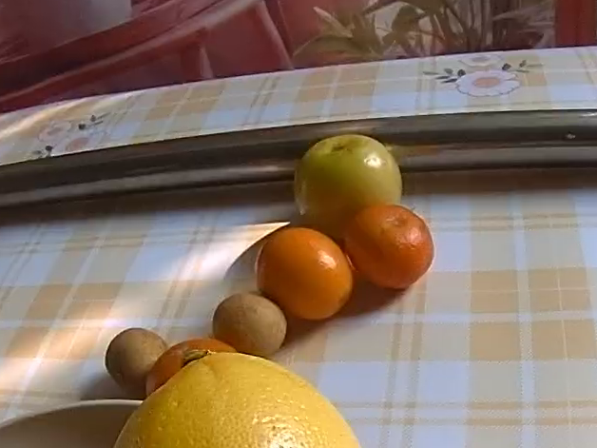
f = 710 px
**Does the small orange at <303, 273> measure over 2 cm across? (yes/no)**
Yes

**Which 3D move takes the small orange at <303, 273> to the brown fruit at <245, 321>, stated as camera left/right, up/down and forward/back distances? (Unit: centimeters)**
Left by 2.2 cm, down by 1.8 cm, back by 0.3 cm

